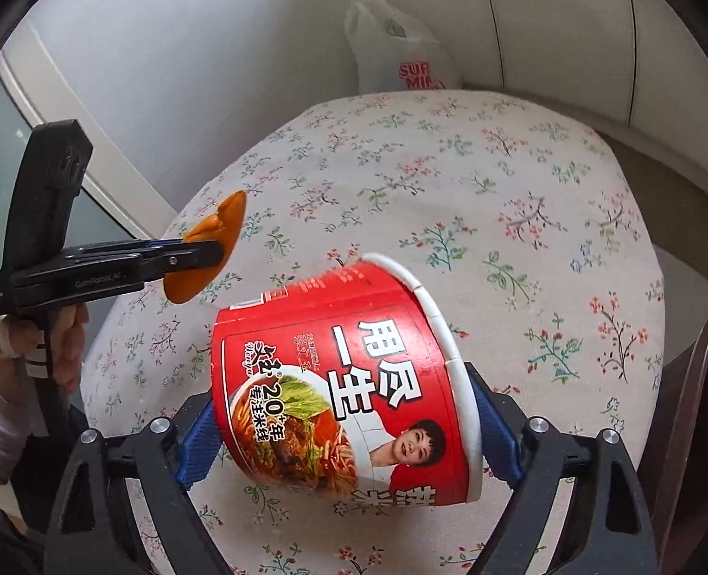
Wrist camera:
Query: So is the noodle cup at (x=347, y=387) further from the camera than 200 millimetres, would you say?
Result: No
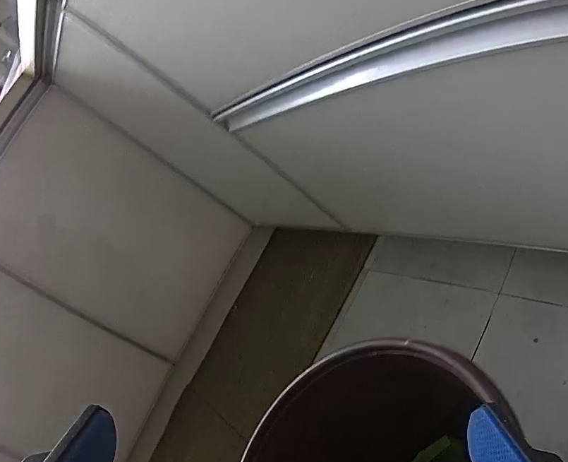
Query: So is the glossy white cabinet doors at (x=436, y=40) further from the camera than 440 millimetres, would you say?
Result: No
